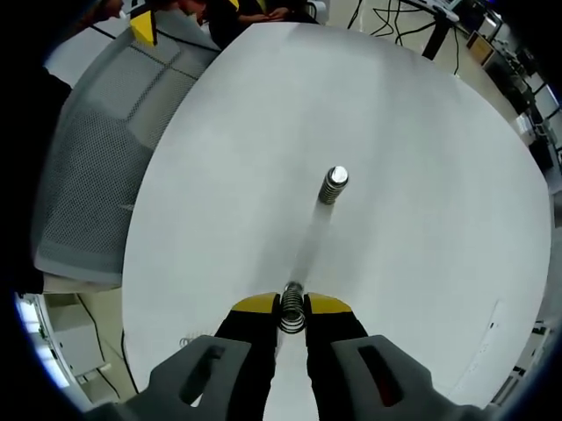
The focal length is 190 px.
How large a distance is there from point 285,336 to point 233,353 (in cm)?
12.5

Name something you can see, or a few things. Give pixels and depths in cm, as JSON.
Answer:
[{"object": "spring", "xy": [291, 314], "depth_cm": 10.1}]

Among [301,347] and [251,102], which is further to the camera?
[251,102]

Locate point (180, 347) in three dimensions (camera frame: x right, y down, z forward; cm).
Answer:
(-13.1, 16.2, 15.2)

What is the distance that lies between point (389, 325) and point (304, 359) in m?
0.092

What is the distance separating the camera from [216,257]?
167 mm

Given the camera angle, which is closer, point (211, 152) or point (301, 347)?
point (301, 347)

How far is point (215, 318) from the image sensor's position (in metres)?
0.157

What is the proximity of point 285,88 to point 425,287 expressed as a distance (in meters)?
0.282

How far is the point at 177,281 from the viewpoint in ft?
0.543

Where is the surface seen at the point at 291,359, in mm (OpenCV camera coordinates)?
(3, 146, 145)

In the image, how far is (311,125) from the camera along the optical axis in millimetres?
182

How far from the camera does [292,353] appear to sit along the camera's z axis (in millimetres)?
146

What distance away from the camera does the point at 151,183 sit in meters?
0.188

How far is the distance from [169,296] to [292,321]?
15.6 cm

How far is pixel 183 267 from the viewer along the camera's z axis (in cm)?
16.7

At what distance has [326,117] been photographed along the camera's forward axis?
182 millimetres

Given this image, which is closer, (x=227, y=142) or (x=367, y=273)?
(x=367, y=273)
